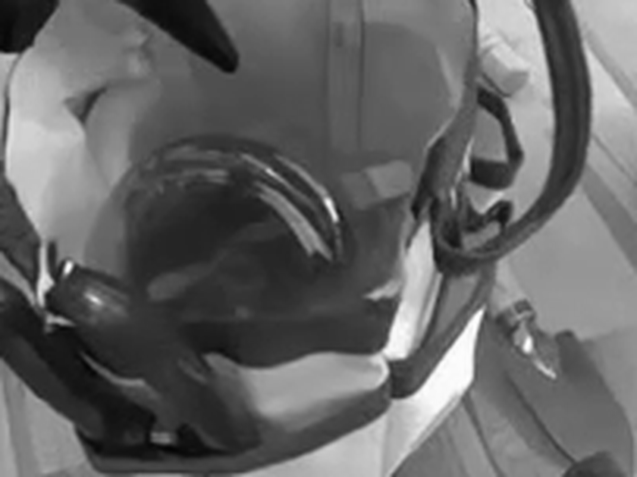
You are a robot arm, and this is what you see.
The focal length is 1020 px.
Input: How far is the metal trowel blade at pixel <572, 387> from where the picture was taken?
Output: About 0.395 metres
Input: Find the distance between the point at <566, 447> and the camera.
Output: About 0.378 metres
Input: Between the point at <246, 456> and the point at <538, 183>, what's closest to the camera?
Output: The point at <246, 456>
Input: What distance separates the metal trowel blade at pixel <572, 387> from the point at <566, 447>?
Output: About 0.027 metres
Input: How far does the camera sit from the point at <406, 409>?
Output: About 0.287 metres
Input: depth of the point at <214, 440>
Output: About 0.269 metres
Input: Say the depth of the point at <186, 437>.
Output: About 0.276 metres
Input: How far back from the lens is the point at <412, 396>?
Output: About 0.287 metres
